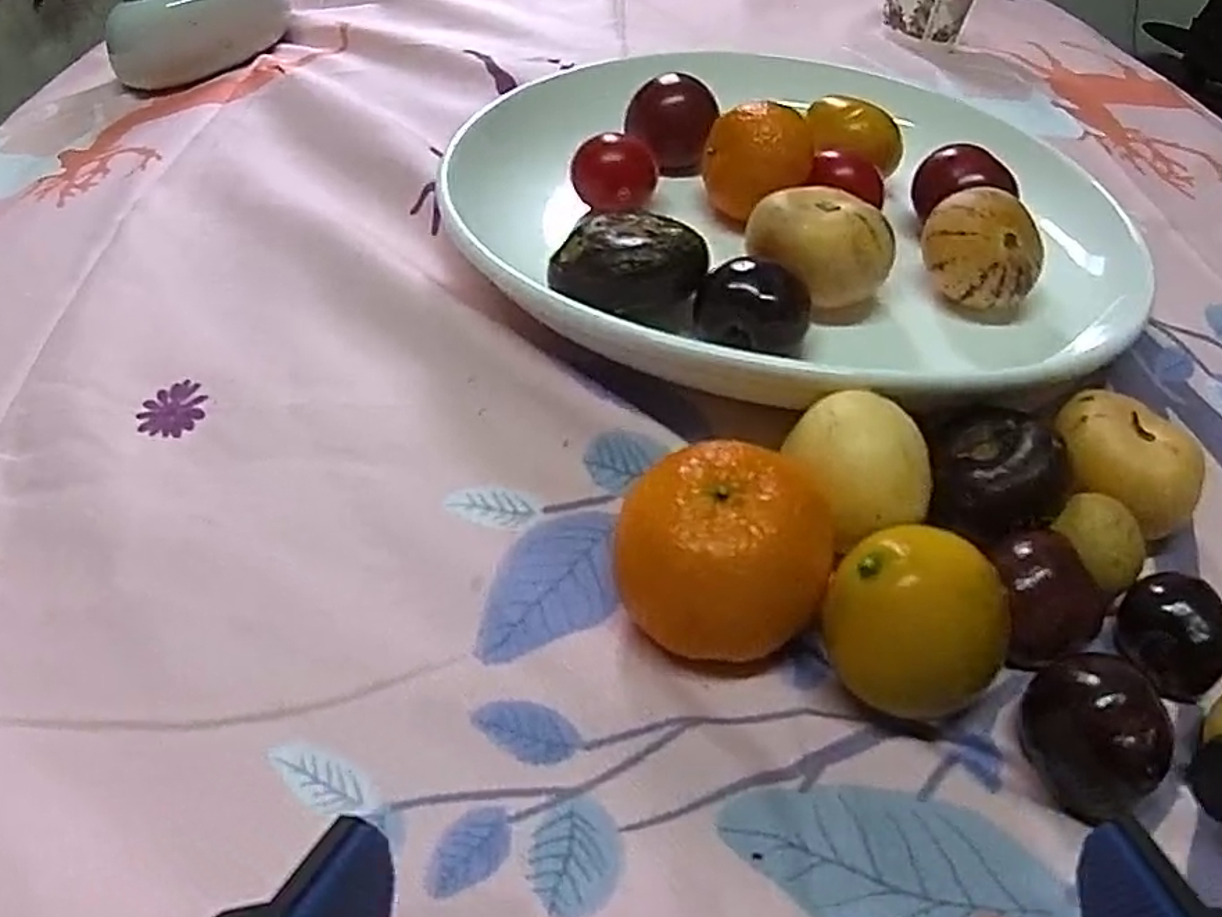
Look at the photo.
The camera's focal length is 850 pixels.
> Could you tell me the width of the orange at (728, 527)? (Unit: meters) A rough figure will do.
0.04
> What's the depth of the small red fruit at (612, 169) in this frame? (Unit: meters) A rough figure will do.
0.27
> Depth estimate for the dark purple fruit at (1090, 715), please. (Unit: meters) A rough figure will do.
0.16
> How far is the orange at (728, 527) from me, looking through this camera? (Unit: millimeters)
163
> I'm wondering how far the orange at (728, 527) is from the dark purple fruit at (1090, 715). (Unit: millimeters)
80
